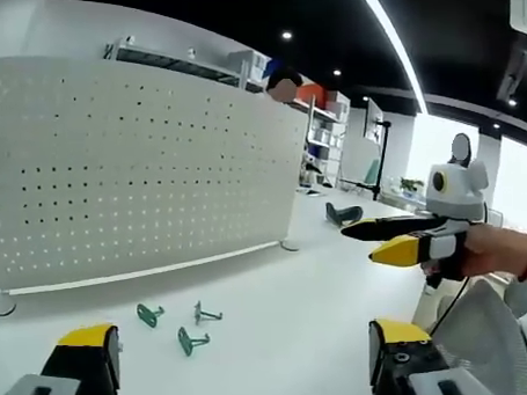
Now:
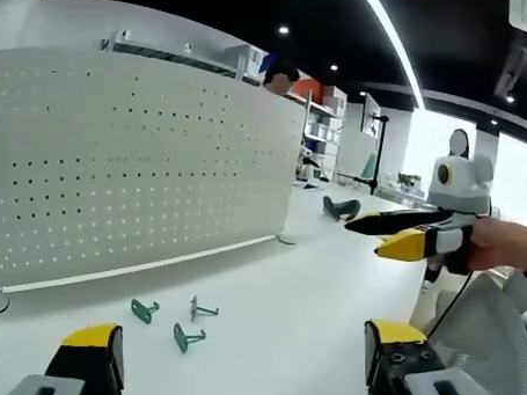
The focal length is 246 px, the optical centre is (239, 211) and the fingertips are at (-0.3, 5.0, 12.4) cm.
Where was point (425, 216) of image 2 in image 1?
[420, 222]
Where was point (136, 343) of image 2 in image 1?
[140, 346]
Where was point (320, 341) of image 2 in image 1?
[322, 345]
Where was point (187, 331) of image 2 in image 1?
[192, 334]
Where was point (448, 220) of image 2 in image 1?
[442, 227]
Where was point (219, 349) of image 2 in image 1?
[223, 352]
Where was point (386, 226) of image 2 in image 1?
[381, 232]
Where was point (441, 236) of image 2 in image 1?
[435, 243]
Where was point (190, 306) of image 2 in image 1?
[194, 310]
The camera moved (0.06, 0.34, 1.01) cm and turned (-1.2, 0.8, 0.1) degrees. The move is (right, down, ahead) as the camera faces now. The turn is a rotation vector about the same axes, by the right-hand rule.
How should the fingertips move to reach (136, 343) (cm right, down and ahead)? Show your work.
Same point in image 1: (140, 346)
Lens distortion: too large to triangulate
Depth by eye ~ 26.3 cm
Right of the camera ~ -13.4 cm
Down from the camera ~ 17.0 cm
Offset = (right, down, depth) - fingertips = (-13.4, 17.0, 26.3) - (-0.3, 5.0, 12.4) = (-13.1, 12.0, 13.9) cm
Between the fingers? no
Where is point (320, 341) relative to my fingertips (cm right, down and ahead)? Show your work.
Same point in image 1: (322, 345)
Lens distortion: too large to triangulate
Depth by eye ~ 31.4 cm
Right of the camera ~ 11.9 cm
Down from the camera ~ 19.2 cm
Offset = (right, down, depth) - fingertips = (11.9, 19.2, 31.4) - (-0.3, 5.0, 12.4) = (12.2, 14.2, 19.0) cm
Between the fingers? no
